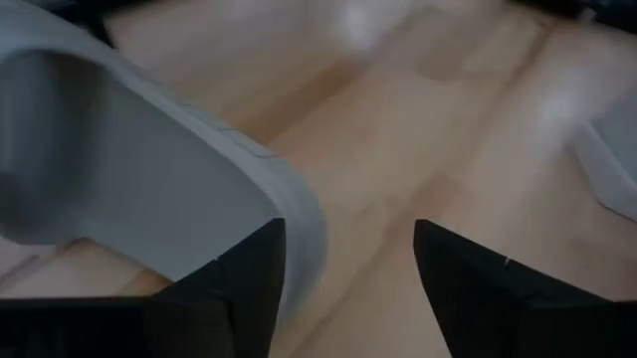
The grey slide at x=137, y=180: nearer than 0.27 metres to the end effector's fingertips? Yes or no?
Yes
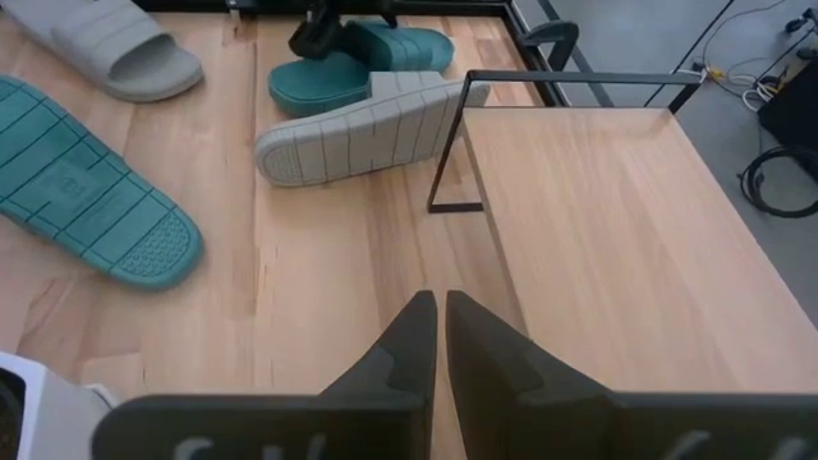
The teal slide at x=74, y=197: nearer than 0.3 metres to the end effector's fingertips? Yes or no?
No
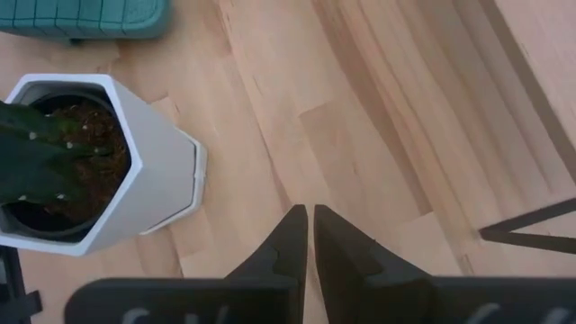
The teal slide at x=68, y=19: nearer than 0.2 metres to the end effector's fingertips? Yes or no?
No
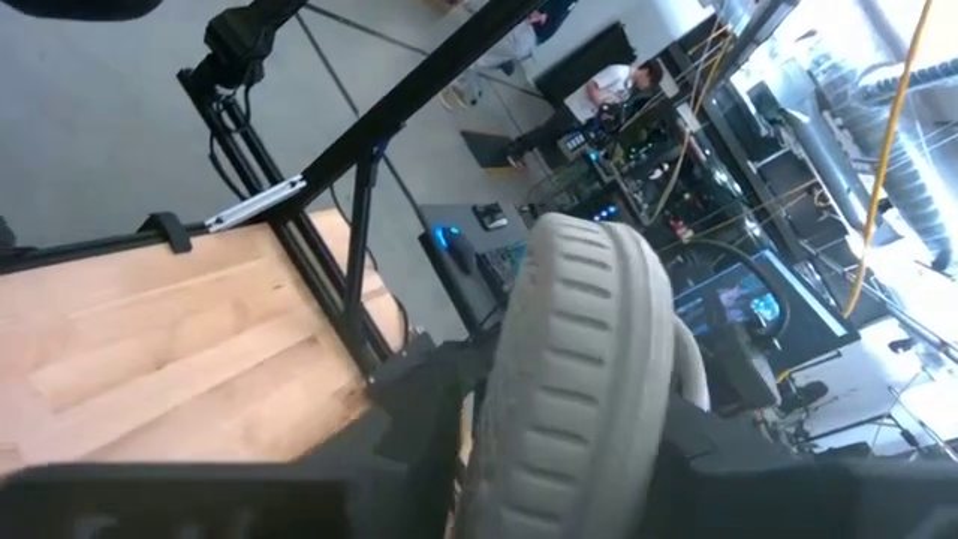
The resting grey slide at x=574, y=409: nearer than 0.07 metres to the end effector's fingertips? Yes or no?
Yes
